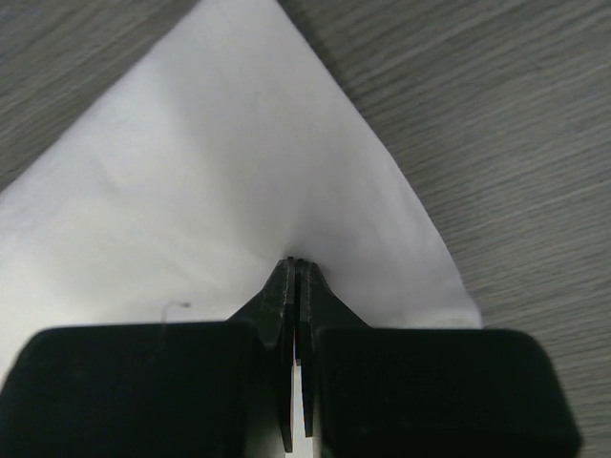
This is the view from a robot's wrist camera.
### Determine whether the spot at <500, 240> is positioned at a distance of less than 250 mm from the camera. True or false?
true

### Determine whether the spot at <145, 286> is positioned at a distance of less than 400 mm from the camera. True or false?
true

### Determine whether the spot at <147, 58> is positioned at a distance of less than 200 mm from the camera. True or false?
true

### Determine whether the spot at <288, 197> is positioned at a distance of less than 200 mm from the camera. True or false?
true

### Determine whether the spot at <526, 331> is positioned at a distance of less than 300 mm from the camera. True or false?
true

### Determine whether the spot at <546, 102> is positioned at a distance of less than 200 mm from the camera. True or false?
true

